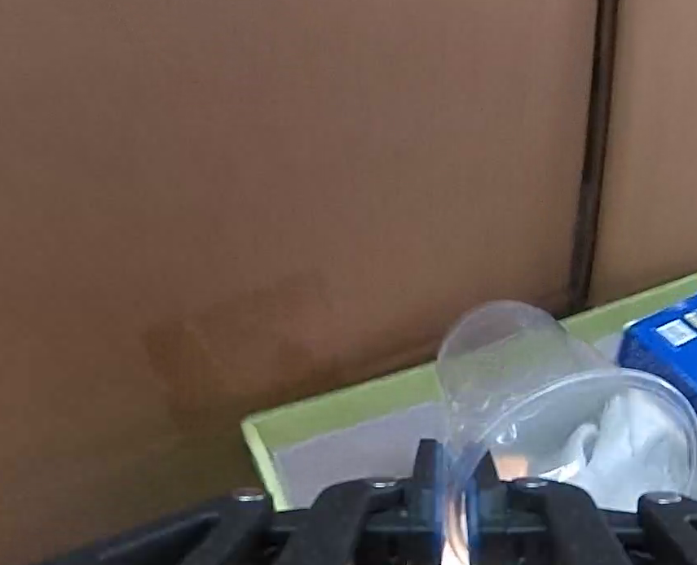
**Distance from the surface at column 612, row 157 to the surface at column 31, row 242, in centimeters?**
21.7

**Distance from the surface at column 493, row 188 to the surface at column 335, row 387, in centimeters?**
9.8

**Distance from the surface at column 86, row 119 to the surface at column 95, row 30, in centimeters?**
2.5

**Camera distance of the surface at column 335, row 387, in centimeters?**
23.4

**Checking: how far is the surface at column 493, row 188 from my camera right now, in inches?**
8.8

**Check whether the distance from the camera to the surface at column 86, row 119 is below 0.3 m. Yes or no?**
yes

